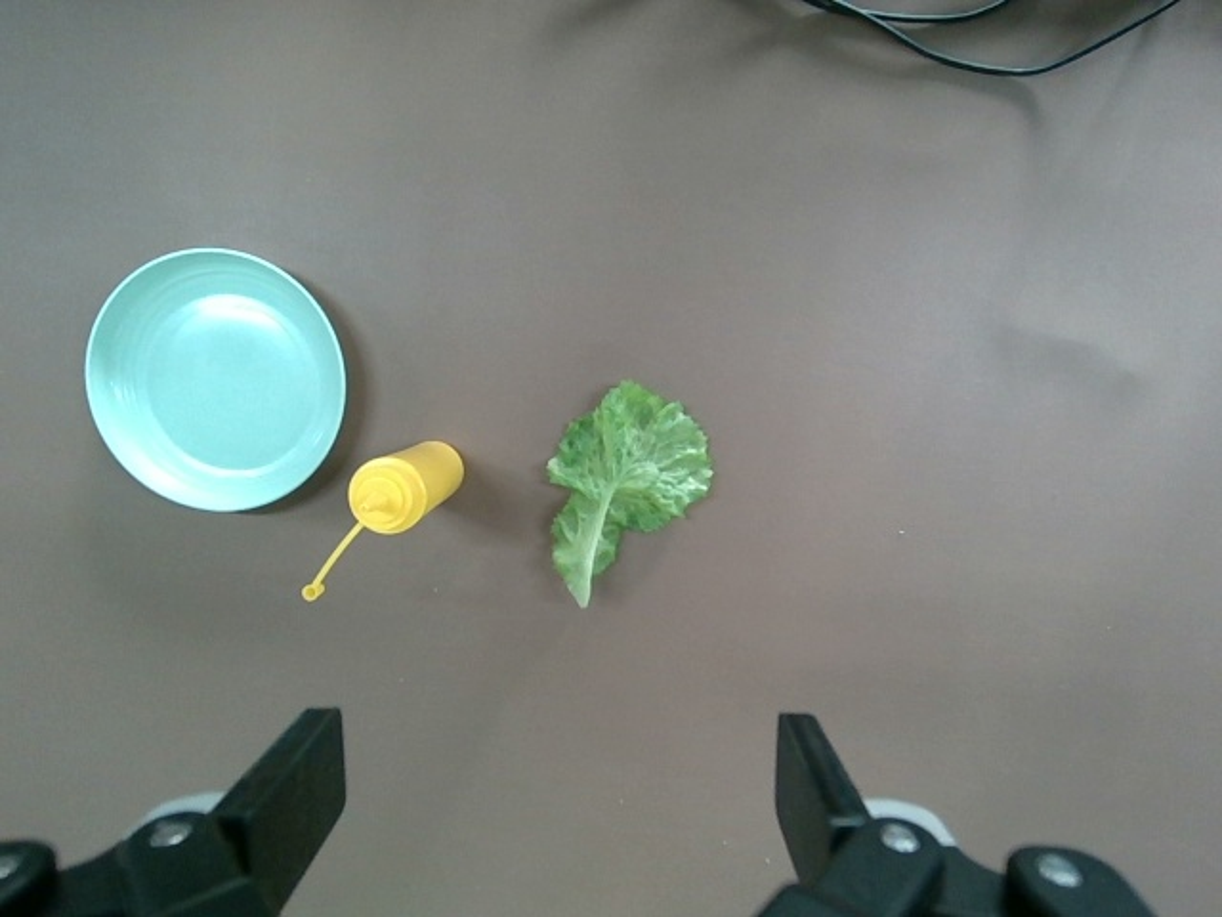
Question: Compute the depth of the green lettuce leaf at pixel column 634, row 467 in camera coordinates. Tell me briefly.
Answer: Roughly 57.2 cm.

Question: Let me know whether the mint green plate at pixel column 214, row 362 exceeds 40 cm in width. True or false?
Answer: False.

Question: Find which of the mint green plate at pixel column 214, row 362 and the yellow squeeze bottle at pixel column 396, row 488 lies farther from the camera. Tell me briefly.
Answer: Looks like the mint green plate.

